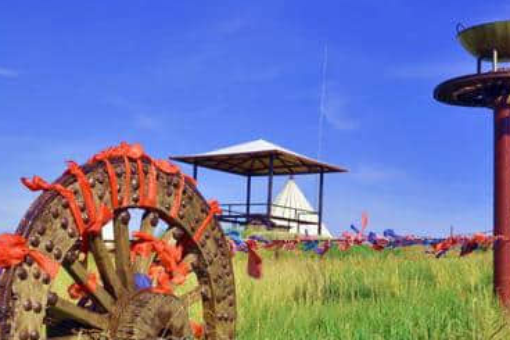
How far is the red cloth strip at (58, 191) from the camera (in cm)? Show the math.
Endpoints: (23, 177), (87, 232)
Real size ≈ 32.8 cm
Size in the image = √((87 − 23)² + (232 − 177)²) = 84 px
Focal length ≈ 660 px
Depth = focal length × real size / size in the image = 660 × 32.8 / 84 = 257.7 cm
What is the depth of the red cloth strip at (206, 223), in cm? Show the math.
Endpoints: (214, 200), (195, 243)
Real size ≈ 25.0 cm
Size in the image = √((214 − 195)² + (243 − 200)²) = 47 px
Depth = focal length × real size / size in the image = 660 × 25.0 / 47 = 351.1 cm
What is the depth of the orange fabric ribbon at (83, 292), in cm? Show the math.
Endpoints: (69, 296), (98, 278)
Real size ≈ 15.3 cm
Size in the image = √((98 − 69)² + (296 − 278)²) = 34 px
Depth = focal length × real size / size in the image = 660 × 15.3 / 34 = 297.0 cm
